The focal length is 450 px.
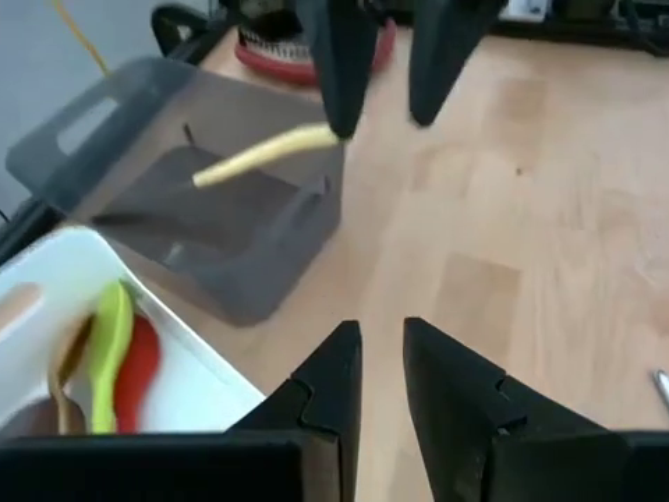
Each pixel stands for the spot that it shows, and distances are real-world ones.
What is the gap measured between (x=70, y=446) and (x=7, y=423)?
11.66 inches

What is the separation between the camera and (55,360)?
0.256 m

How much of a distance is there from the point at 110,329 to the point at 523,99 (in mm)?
373

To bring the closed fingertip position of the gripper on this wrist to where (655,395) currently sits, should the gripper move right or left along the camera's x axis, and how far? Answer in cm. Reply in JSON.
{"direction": "right", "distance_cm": 16.7}

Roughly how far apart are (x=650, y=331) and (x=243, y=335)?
24.8 cm

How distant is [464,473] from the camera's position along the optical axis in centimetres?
6.5

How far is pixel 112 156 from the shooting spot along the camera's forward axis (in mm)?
351

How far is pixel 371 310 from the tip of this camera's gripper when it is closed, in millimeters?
184

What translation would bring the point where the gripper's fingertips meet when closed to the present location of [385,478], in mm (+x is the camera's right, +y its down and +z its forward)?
(16, 98, 123)

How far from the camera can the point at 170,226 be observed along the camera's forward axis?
0.347m

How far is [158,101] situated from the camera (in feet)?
1.182

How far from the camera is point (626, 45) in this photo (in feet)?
1.390

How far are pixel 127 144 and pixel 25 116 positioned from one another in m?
2.066

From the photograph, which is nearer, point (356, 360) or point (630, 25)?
point (356, 360)

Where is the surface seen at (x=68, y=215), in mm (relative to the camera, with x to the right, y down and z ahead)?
(-178, -24, 301)

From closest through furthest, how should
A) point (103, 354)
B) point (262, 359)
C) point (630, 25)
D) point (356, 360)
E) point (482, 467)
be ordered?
point (482, 467), point (356, 360), point (103, 354), point (262, 359), point (630, 25)

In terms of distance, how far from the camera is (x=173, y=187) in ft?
1.211

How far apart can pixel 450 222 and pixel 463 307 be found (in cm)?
7.0

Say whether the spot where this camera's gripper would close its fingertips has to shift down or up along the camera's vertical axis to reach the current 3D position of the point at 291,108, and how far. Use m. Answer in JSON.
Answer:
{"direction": "up", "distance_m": 0.116}

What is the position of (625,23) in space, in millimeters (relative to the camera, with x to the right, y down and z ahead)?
(273, -215, 423)

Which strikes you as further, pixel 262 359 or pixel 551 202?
pixel 551 202

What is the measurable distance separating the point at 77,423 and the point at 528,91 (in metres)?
0.425

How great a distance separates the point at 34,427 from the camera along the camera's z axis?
0.256 metres

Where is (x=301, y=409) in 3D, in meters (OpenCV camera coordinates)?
(-0.005, 0.022, 0.063)

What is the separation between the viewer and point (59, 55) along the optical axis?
226.0cm

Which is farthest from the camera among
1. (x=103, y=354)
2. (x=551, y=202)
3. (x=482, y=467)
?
(x=551, y=202)

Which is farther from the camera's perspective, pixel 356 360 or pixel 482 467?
pixel 356 360
